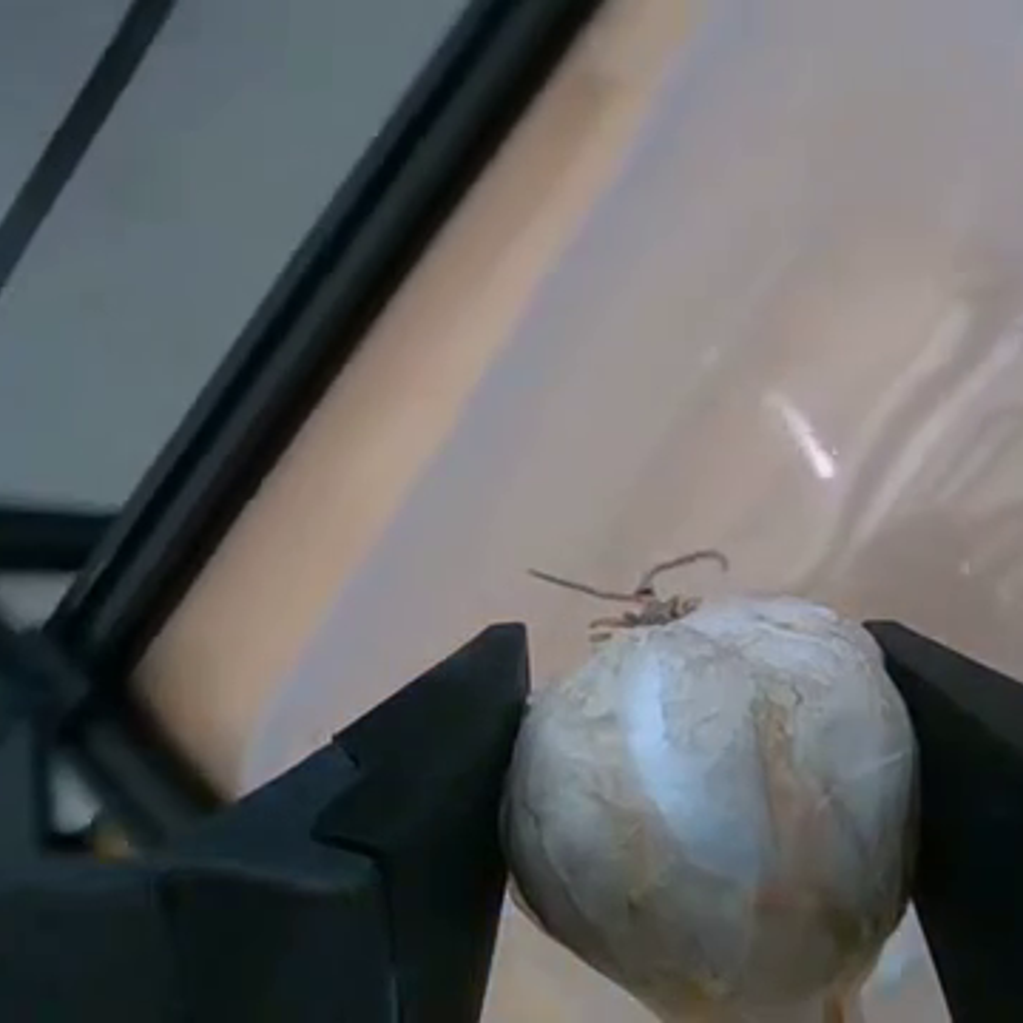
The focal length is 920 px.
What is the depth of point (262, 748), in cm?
26.1
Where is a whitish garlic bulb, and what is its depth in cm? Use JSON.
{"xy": [708, 842], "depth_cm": 7.6}
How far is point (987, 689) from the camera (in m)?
0.085
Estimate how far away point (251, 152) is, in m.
1.271
